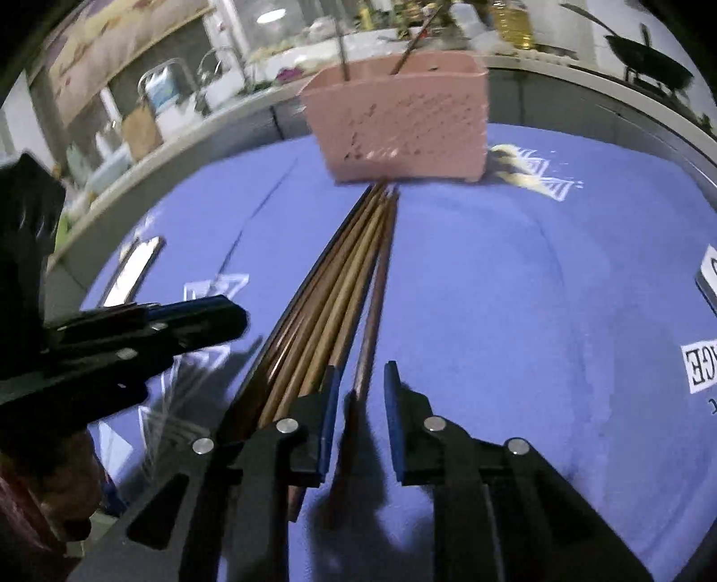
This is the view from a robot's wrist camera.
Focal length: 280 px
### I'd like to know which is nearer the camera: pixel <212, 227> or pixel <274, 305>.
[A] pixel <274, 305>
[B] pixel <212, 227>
[A] pixel <274, 305>

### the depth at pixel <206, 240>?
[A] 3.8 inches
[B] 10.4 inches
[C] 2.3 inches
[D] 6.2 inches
[B] 10.4 inches

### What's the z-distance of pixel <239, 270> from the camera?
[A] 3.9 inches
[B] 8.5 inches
[B] 8.5 inches

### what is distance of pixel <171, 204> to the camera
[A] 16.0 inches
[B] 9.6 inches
[A] 16.0 inches

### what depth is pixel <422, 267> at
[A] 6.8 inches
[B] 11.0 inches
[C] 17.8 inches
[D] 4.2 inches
[A] 6.8 inches

